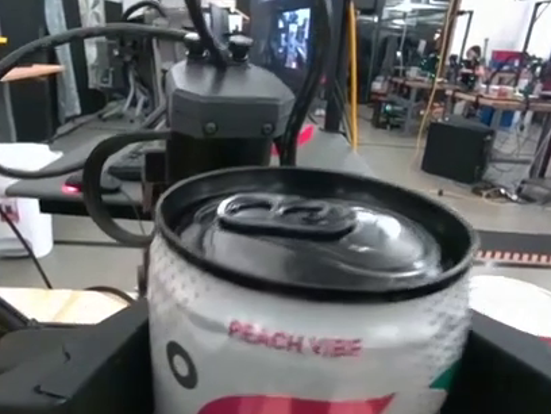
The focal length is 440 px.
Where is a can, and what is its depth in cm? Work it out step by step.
Pixel: (312, 260)
Opposite edges: (150, 319), (467, 319)
Apparent size = 467 − 150 = 317 px
True size ≈ 5.4 cm
Distance from the camera = focal length × true size ÷ apparent size = 440 × 5.4 ÷ 317 = 7.5 cm
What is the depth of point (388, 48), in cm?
489.1
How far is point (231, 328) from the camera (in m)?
0.064
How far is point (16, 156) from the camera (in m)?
2.299
